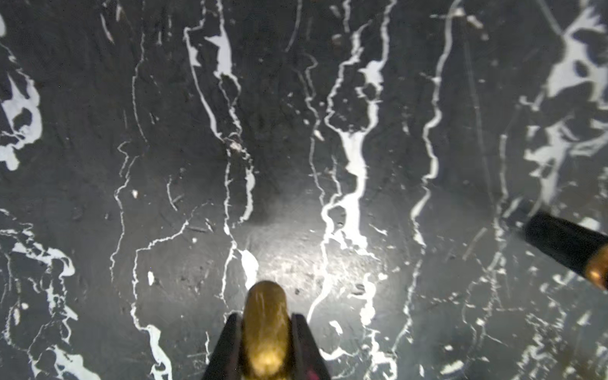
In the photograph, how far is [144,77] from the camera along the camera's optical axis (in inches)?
3.94

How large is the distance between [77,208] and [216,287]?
0.260 ft

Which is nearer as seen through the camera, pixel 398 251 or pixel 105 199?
pixel 105 199

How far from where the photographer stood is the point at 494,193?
14.4cm

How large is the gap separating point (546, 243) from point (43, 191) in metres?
0.249

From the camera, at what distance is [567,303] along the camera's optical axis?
17.7 cm

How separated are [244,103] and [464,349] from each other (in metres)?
0.194

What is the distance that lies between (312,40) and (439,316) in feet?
0.530

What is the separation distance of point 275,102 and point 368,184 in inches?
2.30

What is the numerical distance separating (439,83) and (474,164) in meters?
0.043

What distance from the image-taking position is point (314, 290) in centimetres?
14.8

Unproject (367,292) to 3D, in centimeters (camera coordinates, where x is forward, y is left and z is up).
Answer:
(15.4, -3.5, -5.4)

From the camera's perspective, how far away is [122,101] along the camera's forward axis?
101 mm

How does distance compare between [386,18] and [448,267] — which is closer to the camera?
[386,18]

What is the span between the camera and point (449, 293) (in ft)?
0.533

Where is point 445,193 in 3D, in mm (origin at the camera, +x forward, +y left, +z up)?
(140, -70, -1)

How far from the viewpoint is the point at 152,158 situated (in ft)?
0.364

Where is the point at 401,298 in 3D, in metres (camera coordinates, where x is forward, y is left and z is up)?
(0.159, -0.055, -0.059)

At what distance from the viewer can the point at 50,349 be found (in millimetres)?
136

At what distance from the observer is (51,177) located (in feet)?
0.348

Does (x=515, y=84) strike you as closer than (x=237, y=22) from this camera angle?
No

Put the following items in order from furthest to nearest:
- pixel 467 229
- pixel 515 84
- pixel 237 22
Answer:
pixel 467 229, pixel 515 84, pixel 237 22

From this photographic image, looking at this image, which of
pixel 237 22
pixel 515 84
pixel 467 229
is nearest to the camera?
pixel 237 22
